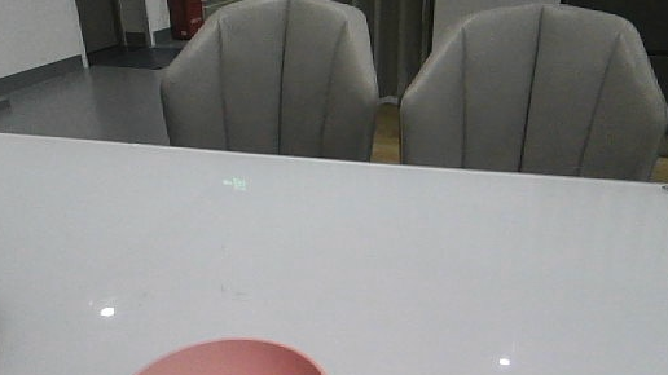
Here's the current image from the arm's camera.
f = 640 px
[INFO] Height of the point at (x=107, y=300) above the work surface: 0.0 cm
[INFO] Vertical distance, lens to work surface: 31.1 cm
